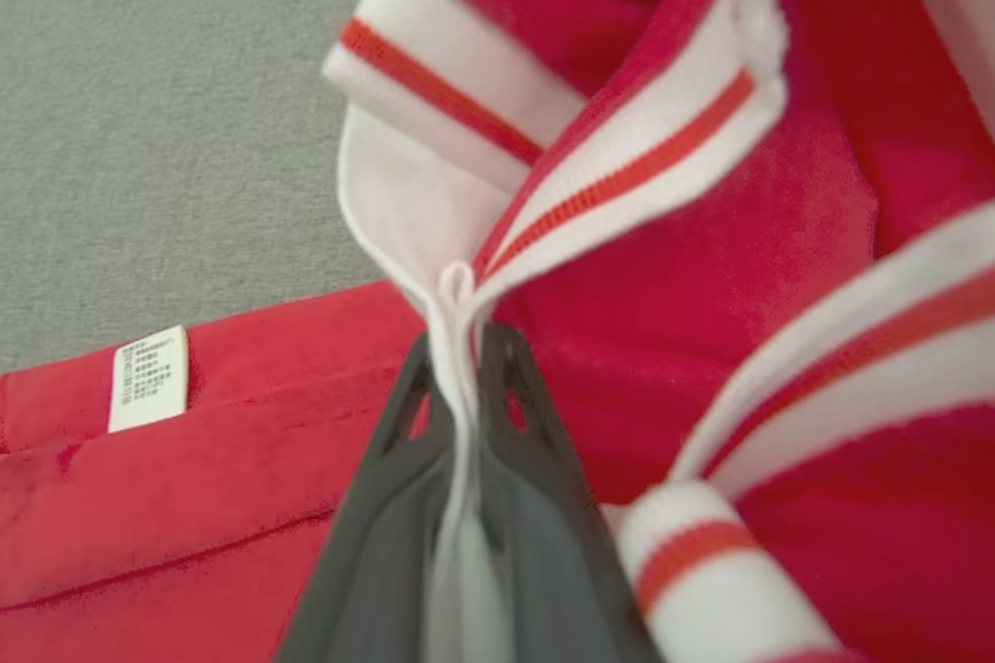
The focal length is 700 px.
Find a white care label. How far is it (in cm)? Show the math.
Location: (154, 360)
Edge pixels: (147, 337), (147, 423)
Size in pixels = 423 − 337 = 86 px
Real size ≈ 2.9 cm
Distance from the camera = focal length × real size / size in pixels = 700 × 2.9 / 86 = 23.6 cm
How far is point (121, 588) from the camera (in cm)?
21.1
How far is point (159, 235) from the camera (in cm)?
26.3
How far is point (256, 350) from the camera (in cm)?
22.4
